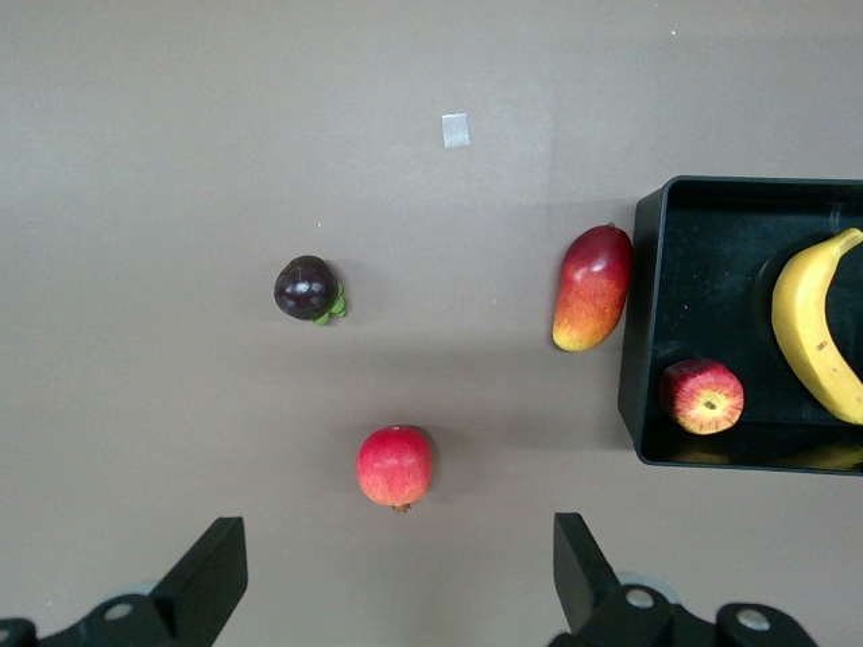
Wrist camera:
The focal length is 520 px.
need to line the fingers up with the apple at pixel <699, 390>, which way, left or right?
Right!
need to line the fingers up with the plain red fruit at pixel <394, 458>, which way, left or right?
Left!
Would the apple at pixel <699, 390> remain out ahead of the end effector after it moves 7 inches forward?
Yes.
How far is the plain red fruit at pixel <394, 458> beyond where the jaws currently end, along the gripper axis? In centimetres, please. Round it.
The plain red fruit at pixel <394, 458>: 33 centimetres.
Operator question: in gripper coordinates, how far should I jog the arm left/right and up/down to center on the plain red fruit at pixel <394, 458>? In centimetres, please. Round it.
It's 3 centimetres to the left and 9 centimetres down.
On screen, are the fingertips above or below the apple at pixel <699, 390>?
In the photo, the fingertips are below the apple at pixel <699, 390>.
